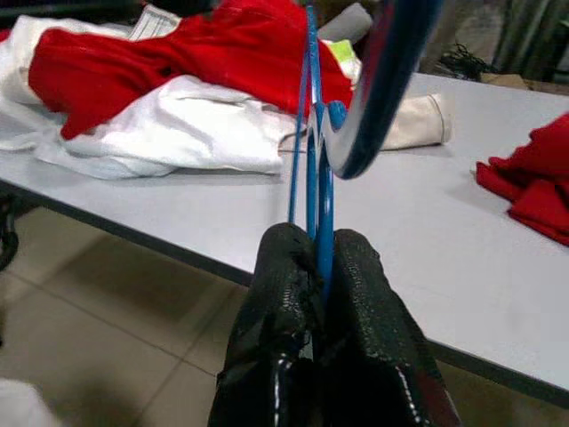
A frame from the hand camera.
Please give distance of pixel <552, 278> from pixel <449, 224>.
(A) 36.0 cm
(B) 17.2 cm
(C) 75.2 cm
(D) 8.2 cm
D
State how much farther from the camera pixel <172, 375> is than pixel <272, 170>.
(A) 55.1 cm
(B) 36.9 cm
A
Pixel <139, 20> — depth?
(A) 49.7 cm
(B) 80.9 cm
A
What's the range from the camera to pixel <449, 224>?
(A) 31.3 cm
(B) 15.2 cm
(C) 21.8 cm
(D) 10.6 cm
A
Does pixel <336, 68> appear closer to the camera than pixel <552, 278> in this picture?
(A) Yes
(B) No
B
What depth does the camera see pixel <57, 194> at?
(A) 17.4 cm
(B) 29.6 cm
B
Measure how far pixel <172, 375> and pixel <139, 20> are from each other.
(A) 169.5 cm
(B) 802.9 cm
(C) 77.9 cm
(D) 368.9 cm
C
